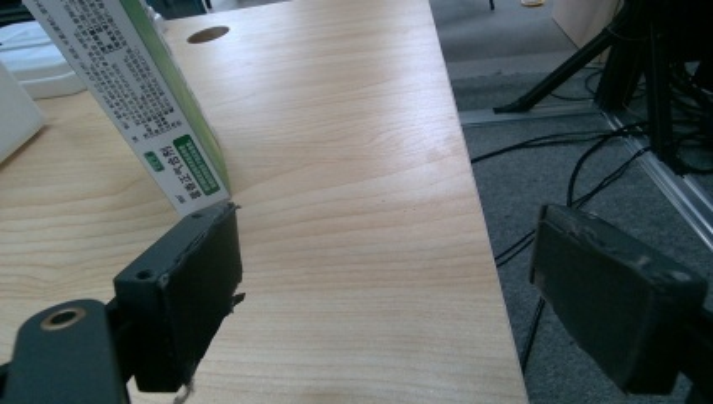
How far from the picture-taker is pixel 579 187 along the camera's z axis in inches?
38.91

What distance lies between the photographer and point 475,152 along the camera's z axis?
1.170m

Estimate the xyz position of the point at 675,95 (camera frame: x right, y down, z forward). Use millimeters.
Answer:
(914, -304, 1039)

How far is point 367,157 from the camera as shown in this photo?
209 millimetres

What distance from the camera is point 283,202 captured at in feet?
0.629

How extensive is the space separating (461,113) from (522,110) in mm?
204

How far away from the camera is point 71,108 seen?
32.7 centimetres

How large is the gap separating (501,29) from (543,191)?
118.6cm

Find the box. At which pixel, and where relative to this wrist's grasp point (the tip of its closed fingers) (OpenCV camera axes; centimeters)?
(135, 93), offset (-9.9, -5.1, 3.7)

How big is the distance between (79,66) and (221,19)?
1.224ft

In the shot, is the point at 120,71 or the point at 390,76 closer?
the point at 120,71

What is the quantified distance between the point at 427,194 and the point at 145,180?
173 mm

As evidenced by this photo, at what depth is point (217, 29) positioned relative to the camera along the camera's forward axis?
1.410ft

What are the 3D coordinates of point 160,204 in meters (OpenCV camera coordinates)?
(-0.111, 0.002, 0.207)

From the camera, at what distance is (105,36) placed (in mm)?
134

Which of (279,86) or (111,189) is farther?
(279,86)

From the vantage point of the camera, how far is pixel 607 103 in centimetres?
118.2

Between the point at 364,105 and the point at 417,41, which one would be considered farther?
the point at 417,41
